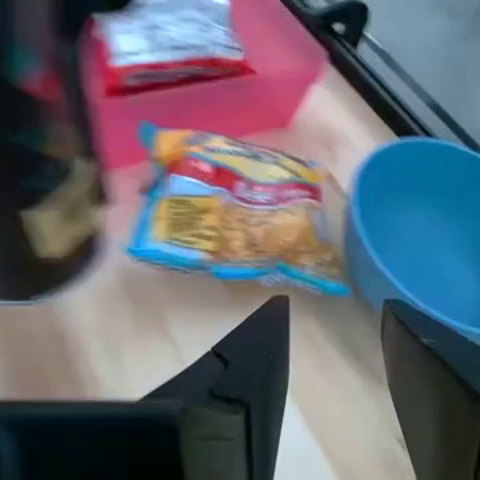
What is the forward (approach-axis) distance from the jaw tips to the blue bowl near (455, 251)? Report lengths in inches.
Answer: That'd be 8.6 inches.
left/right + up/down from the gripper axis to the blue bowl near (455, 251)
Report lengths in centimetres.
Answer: The alignment correction needed for the blue bowl near (455, 251) in the end effector's frame is 11.1 centimetres to the right and 6.9 centimetres down.
